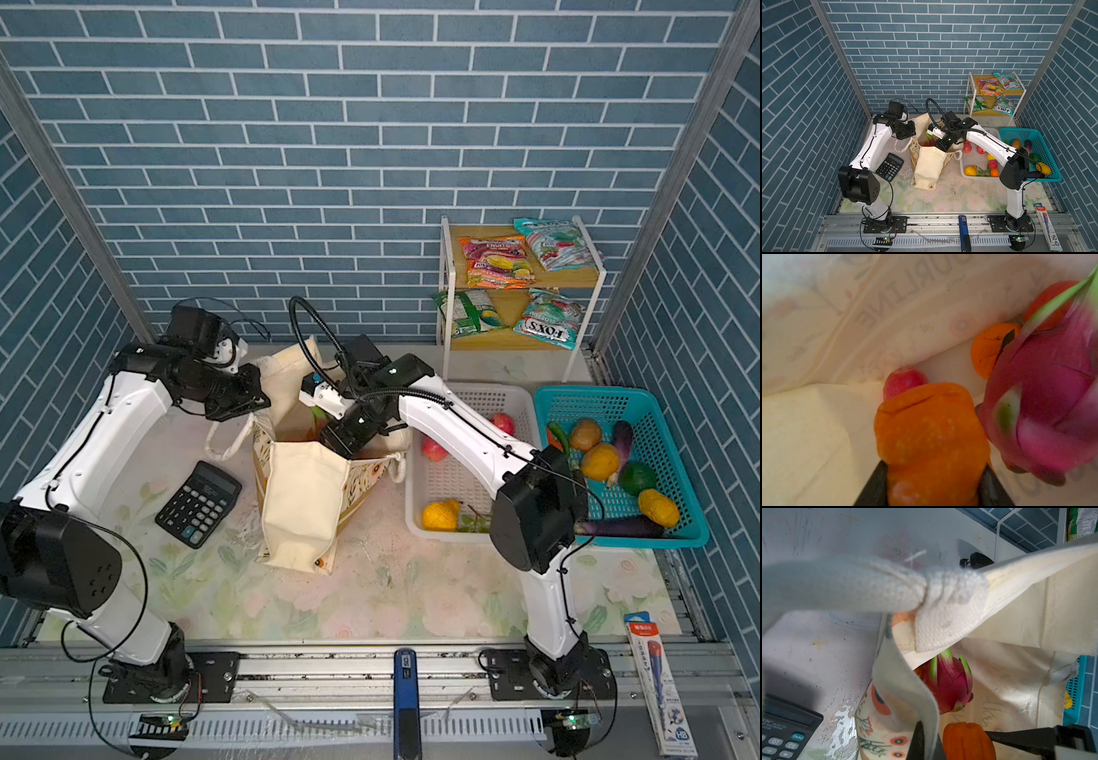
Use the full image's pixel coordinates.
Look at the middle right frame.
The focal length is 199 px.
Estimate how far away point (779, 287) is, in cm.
7.2
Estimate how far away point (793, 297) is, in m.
0.08
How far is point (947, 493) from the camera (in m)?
0.07
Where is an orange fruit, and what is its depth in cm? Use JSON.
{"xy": [930, 431], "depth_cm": 8.2}
